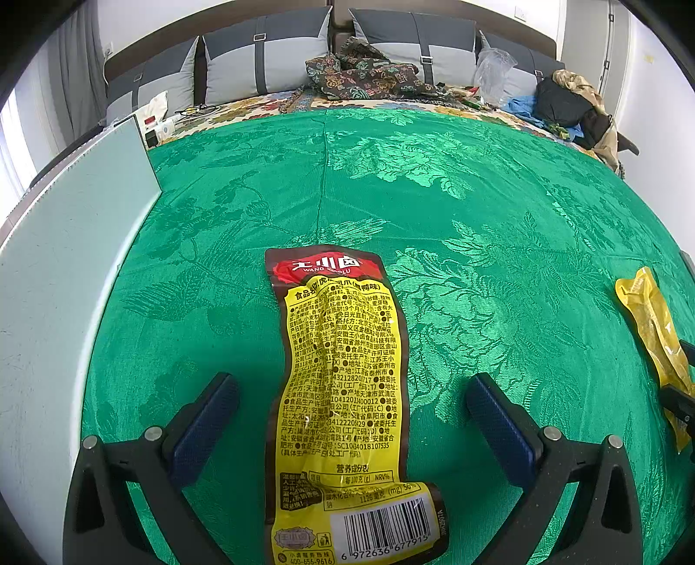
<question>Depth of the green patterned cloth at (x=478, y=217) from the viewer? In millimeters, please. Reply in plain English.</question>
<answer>Along the camera's viewing axis, the green patterned cloth at (x=478, y=217) is 187 mm out.</answer>
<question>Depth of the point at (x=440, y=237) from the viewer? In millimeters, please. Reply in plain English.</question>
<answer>Along the camera's viewing axis, the point at (x=440, y=237) is 171 mm out.</answer>
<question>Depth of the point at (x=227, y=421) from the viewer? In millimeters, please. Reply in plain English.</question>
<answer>Along the camera's viewing axis, the point at (x=227, y=421) is 95 mm out.</answer>
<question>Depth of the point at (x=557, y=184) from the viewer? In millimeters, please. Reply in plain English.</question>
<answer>Along the camera's viewing axis, the point at (x=557, y=184) is 245 mm out.</answer>
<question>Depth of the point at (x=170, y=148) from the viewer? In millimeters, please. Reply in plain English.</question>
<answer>Along the camera's viewing axis, the point at (x=170, y=148) is 320 mm out.</answer>
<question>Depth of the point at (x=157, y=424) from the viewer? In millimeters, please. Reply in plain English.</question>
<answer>Along the camera's viewing axis, the point at (x=157, y=424) is 96 mm out.</answer>
